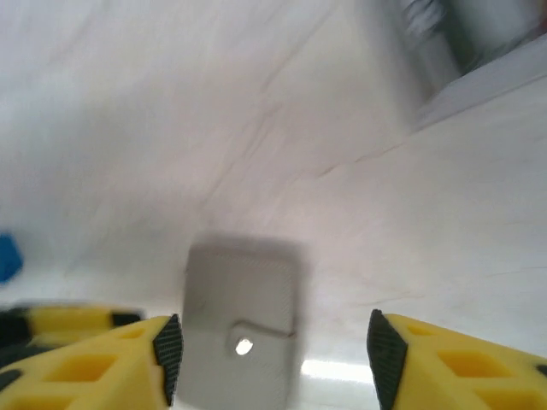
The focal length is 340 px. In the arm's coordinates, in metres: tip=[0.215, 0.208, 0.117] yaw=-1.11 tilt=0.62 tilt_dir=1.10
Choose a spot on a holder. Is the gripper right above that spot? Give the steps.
Holder: at (244, 307)
Spot straight below the gripper: (351, 268)
Error right in the image: about -0.067 m
Error up in the image: about -0.028 m
Image right, in the arm's axes = (cos(yaw), sin(yaw)) = (cos(-1.11), sin(-1.11)) = (0.445, -0.896)
Image up, in the arm's axes = (-sin(yaw), cos(yaw)) = (0.896, 0.445)
Move = error right * image right + error up * image up = -0.067 * (0.445, -0.896) + (-0.028) * (0.896, 0.445) = (-0.055, 0.048) m
Target = tip + move = (0.215, 0.208) + (-0.055, 0.048) = (0.160, 0.256) m
Distance to move = sqrt((-0.055)^2 + 0.048^2) = 0.073 m
Lined up (within 0.02 m)? 0.073 >= 0.02, so no
